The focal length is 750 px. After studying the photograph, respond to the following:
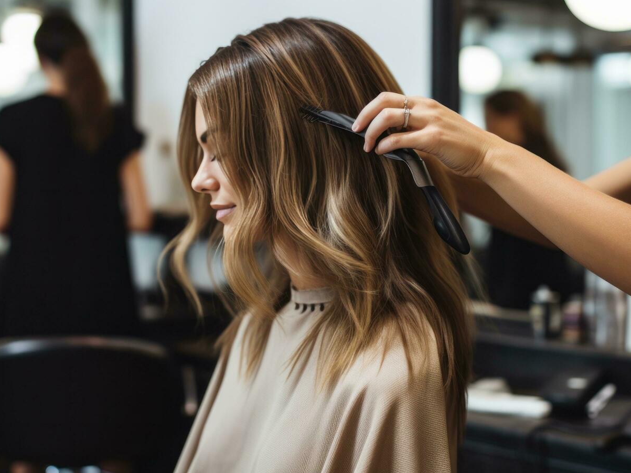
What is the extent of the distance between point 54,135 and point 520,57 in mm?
1522

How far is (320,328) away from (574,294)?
4.08ft

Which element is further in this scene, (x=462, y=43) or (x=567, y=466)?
(x=462, y=43)

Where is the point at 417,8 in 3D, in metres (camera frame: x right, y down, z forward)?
(0.31, -0.68, 2.23)

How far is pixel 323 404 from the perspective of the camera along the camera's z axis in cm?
104

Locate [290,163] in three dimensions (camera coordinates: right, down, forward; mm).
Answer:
(-35, -102, 1056)

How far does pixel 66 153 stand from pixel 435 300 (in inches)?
70.6

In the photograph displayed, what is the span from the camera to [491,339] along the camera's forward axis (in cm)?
216

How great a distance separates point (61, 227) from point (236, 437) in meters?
1.59

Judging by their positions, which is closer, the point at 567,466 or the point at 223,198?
the point at 223,198

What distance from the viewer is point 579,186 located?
88 centimetres

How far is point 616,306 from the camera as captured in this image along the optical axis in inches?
78.0

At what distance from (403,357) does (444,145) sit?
0.95ft

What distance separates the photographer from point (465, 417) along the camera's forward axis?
1.16 meters

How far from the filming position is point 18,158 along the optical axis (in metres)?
2.56

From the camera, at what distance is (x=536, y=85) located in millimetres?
2163

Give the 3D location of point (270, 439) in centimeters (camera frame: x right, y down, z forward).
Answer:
(-6, 29, 108)

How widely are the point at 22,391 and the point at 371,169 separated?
129 centimetres

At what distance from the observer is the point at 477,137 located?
3.01 feet

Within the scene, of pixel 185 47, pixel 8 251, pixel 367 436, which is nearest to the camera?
pixel 367 436

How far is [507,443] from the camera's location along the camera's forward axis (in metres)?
1.70

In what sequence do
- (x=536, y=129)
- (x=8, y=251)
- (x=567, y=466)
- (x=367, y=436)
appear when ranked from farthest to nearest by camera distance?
(x=8, y=251), (x=536, y=129), (x=567, y=466), (x=367, y=436)

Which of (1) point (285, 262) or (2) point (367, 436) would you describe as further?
(1) point (285, 262)
